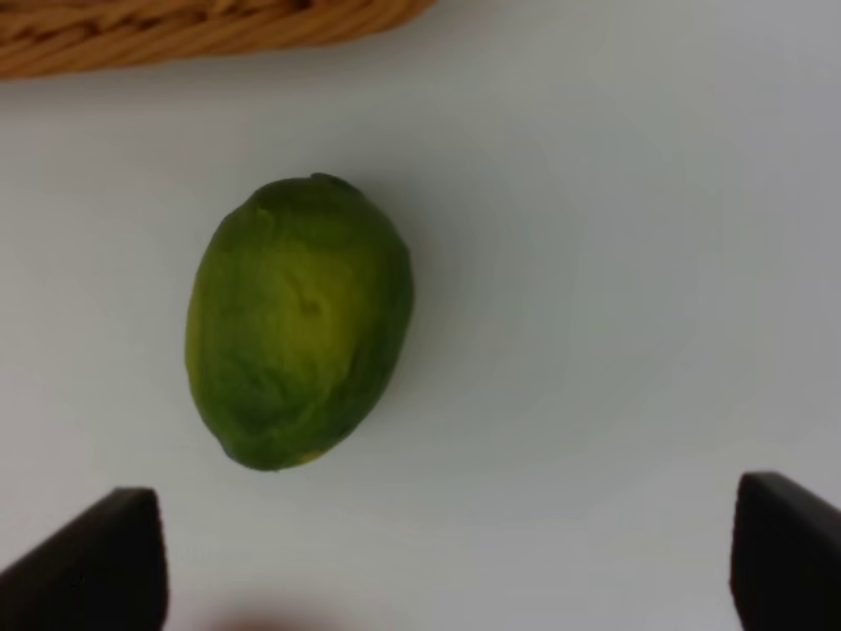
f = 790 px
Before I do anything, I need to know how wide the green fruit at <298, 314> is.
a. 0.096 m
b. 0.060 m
b

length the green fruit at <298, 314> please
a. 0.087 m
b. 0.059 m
a

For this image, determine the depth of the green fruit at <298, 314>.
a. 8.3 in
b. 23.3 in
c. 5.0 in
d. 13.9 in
a

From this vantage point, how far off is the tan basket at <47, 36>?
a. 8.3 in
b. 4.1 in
a

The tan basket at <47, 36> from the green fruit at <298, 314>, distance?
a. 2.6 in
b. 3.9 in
b

